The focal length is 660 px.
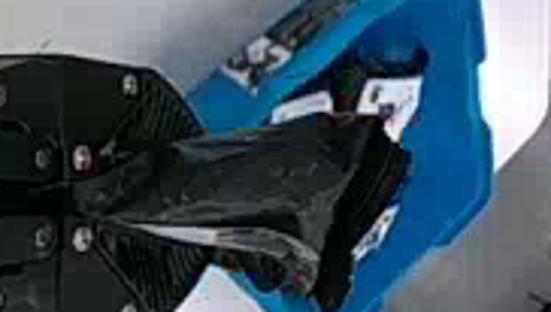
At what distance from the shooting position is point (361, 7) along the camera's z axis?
39.0cm

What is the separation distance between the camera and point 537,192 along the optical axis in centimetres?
324.4

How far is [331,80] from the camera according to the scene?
0.463m

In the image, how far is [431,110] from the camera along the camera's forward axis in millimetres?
556

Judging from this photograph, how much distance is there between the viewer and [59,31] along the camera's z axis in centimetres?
35.6

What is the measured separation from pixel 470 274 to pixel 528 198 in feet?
1.630

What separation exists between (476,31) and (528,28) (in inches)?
9.01

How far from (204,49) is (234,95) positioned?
0.136 feet

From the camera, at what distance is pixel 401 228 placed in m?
0.630

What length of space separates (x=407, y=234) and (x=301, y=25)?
0.289 meters

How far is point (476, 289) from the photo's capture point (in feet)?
11.314

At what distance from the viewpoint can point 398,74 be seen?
0.468 meters

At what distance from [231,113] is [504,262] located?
3.434 meters

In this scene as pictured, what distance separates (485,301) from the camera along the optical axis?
367.0 centimetres

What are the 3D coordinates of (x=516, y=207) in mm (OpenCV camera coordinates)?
(1223, 259, 3177)

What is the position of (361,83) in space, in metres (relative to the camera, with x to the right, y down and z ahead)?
(0.061, -0.051, 0.457)

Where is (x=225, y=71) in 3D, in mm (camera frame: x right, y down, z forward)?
(-27, -51, 414)
